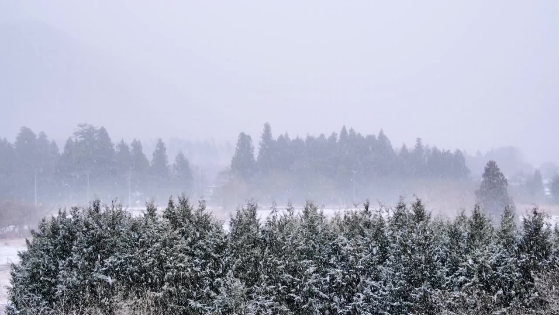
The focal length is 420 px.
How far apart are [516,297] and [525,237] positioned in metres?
3.91

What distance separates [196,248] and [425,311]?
14.0 metres

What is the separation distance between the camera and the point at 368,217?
93.0 ft

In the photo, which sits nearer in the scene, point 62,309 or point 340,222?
point 62,309

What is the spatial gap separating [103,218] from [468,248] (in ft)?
76.9

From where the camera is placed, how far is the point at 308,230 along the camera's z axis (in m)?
26.8

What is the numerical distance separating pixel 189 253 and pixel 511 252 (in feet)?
64.1

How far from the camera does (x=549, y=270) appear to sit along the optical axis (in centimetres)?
2436

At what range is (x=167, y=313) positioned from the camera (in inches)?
939

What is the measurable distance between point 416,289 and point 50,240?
2278cm

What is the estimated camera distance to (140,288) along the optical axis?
82.9 feet

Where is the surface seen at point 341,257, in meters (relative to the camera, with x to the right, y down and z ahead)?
(3.76, 6.03, 25.48)

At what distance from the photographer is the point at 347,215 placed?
95.3 feet

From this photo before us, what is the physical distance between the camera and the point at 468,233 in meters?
26.8

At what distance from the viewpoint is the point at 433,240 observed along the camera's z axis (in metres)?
25.9

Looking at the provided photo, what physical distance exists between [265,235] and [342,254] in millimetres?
4980

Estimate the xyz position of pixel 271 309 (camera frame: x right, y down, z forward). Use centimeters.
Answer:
(-43, 862, 2395)

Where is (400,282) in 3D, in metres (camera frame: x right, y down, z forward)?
(7.16, 7.42, 25.00)

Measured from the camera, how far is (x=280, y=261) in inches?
981
